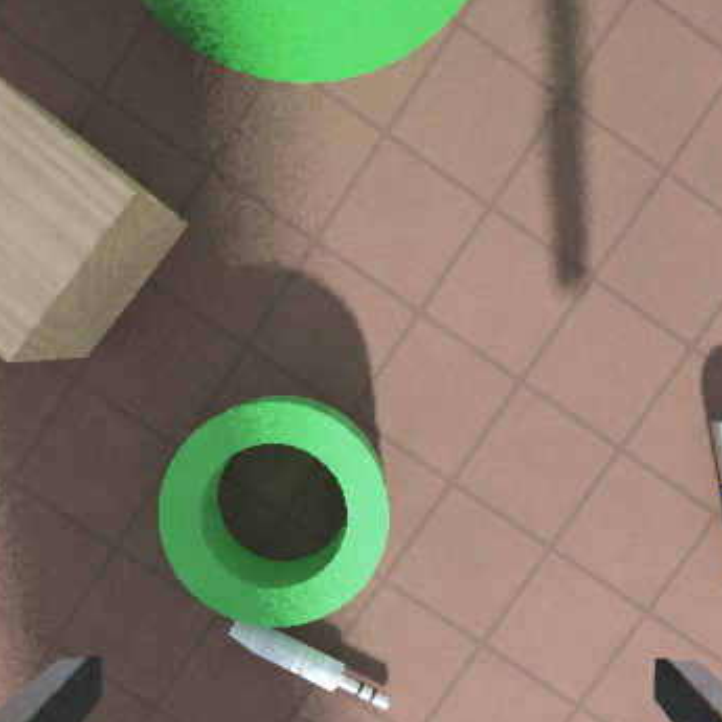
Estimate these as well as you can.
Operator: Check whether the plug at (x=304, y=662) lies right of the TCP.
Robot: no
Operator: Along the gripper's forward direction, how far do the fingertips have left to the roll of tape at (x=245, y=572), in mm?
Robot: 32 mm
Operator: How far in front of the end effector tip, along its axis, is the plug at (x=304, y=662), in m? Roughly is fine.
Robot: 0.04 m
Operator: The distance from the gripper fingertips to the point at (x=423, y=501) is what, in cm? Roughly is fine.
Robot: 5 cm
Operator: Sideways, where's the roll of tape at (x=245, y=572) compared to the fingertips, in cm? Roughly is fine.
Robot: left by 3 cm
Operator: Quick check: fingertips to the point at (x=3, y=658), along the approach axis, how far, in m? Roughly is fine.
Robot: 0.04 m
